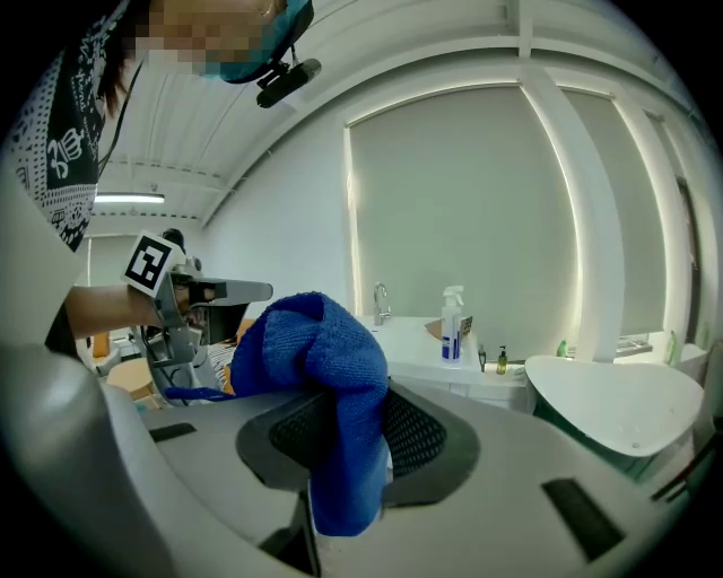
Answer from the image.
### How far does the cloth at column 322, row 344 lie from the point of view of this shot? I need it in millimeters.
Somewhere near 77 millimeters.

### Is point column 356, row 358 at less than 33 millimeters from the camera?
Nope

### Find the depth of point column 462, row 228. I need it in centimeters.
About 91.6 centimeters.

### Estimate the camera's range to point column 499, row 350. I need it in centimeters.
Around 87.8 centimeters.

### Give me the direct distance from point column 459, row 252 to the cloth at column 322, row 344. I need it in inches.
Best guess: 43.4 inches.

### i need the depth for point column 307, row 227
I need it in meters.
It's roughly 1.386 meters from the lens.

